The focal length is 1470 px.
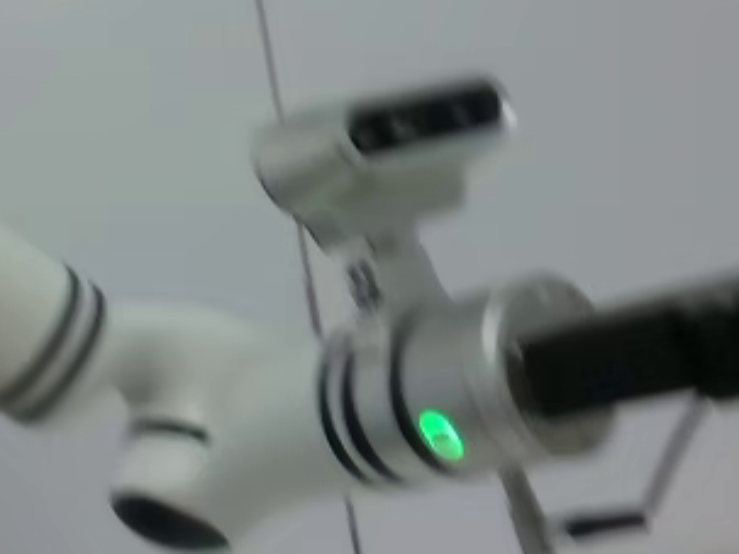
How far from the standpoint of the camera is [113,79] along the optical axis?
33.66 inches

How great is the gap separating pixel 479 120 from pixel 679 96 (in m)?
0.404

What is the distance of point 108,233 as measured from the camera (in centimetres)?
85.7

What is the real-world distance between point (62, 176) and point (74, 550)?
0.215 m

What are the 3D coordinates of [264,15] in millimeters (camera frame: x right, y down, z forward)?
(-62, -156, 873)

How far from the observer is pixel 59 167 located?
2.790 ft

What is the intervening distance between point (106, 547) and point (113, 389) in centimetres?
28.5

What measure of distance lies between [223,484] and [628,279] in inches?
16.12

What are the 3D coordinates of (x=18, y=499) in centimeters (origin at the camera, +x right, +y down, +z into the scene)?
(-20.1, 12.7, 84.8)

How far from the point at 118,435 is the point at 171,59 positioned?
8.75 inches

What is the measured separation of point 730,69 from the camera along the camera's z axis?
93.3 centimetres

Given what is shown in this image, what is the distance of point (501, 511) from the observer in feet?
2.975

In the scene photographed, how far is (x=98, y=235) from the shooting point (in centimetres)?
85.6

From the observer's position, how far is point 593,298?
91.7 centimetres

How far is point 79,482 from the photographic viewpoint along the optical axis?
855mm

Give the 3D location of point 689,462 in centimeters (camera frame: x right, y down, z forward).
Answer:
(19.4, 11.2, 92.8)

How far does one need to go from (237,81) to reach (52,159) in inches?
4.68

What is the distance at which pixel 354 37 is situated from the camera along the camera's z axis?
88.5 centimetres
